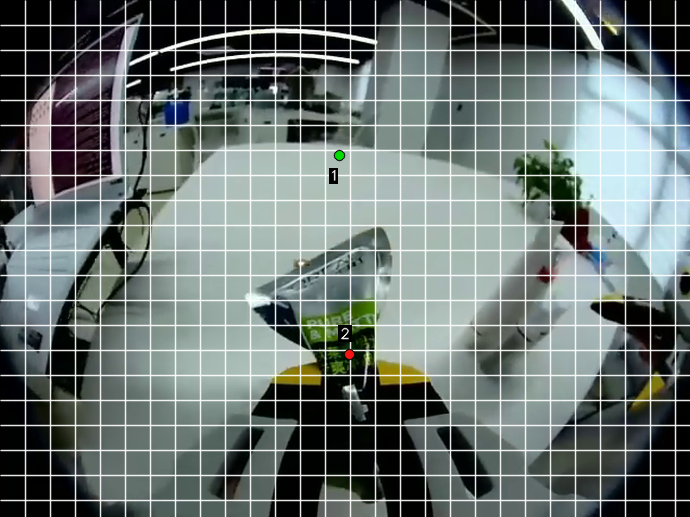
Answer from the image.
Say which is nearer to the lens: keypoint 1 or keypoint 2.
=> keypoint 2
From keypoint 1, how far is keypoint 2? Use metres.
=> 0.869 m
